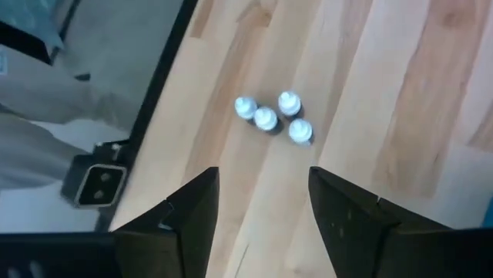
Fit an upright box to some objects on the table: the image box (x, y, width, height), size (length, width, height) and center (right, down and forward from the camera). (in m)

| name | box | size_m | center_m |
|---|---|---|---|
| small white bottle | [289, 119, 25, 27] | [0.018, 0.017, 0.036] | [0.046, -0.003, 0.209] |
| small white bottle | [254, 107, 29, 28] | [0.018, 0.015, 0.039] | [0.019, -0.014, 0.219] |

